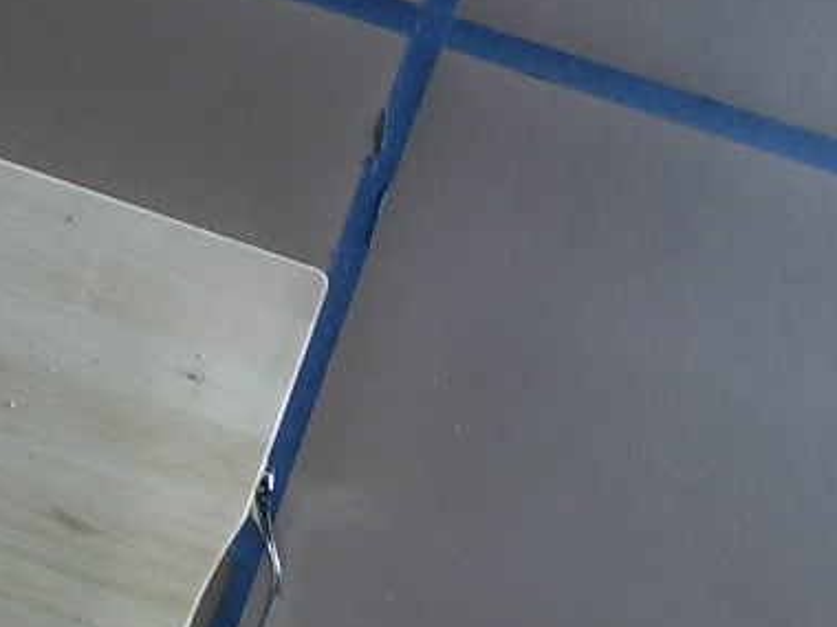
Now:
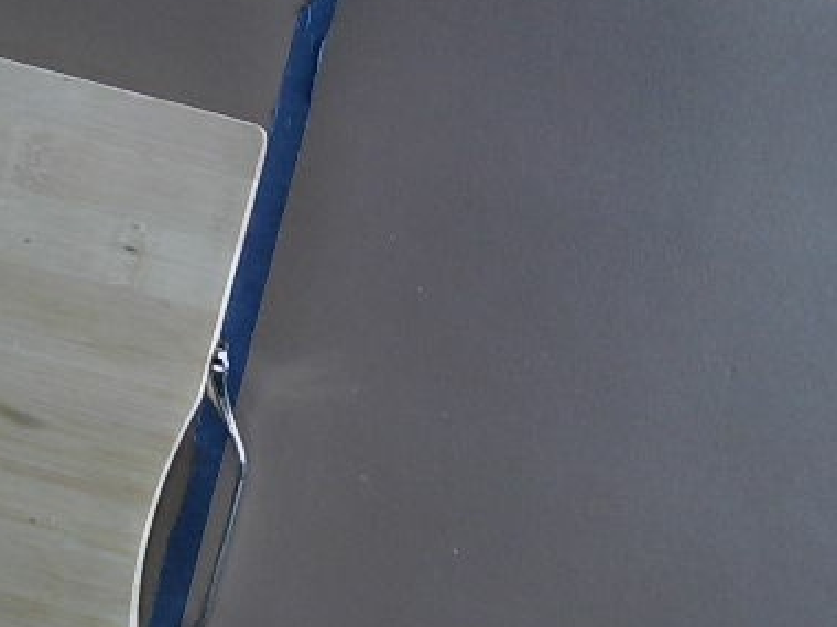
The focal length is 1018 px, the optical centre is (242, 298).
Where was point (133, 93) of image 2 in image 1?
[205, 230]
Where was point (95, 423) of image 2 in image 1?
[144, 534]
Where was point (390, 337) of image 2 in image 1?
[425, 473]
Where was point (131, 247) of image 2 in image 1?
[192, 374]
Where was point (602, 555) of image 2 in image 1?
out of view
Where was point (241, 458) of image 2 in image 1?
[275, 571]
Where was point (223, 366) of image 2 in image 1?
[267, 487]
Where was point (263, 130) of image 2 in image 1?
[324, 275]
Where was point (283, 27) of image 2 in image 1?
[349, 176]
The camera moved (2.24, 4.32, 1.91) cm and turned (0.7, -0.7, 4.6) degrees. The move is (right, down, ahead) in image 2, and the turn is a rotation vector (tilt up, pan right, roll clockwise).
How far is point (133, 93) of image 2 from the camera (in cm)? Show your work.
Same point in image 1: (205, 230)
Lens distortion: small
Without the rotation = (205, 230) rotated by (-0.7, 0.7, -4.6) degrees = (213, 245)
Parallax in y = 245 - 93 = 152 px
Pixels from centre = 245 - 298 = -53 px
Depth = (focal length × move down - pixels from centre × move ahead) / parallax = (1018 × 4.32 - (-53) × 1.91) / 152 = (4397.76 - (-101.23)) / 152 = 4498.99 / 152 = 29.6 cm
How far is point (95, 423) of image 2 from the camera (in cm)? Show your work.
Same point in image 1: (144, 534)
Lens distortion: small
Without the rotation = (144, 534) rotated by (-0.7, 0.7, -4.6) degrees = (176, 554)
Parallax in y = 554 - 423 = 131 px
Pixels from centre = 554 - 298 = 256 px
Depth = (focal length × move down - pixels from centre × move ahead) / parallax = (1018 × 4.32 - 256 × 1.91) / 131 = (4397.76 - 488.96) / 131 = 3908.8 / 131 = 29.8 cm
